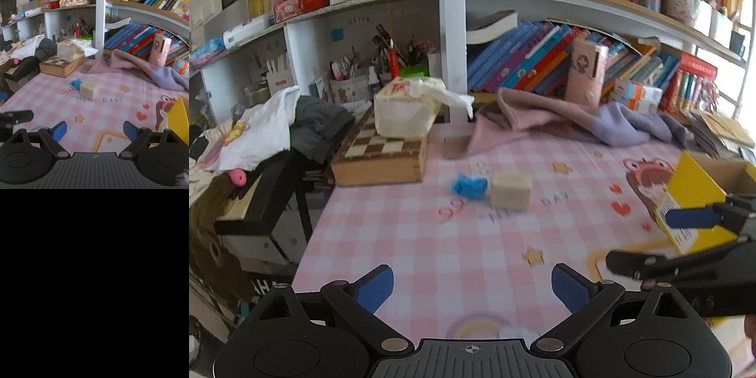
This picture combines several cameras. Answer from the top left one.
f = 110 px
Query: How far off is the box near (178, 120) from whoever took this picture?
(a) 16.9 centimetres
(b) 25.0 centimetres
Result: (a) 16.9 centimetres
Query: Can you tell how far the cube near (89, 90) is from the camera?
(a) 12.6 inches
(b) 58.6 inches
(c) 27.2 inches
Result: (a) 12.6 inches
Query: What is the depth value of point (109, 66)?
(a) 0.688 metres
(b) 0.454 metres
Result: (b) 0.454 metres
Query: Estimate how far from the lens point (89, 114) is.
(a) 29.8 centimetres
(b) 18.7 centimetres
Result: (a) 29.8 centimetres
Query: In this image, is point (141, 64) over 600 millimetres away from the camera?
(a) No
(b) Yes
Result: (a) No
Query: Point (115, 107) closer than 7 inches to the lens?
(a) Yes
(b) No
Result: (b) No
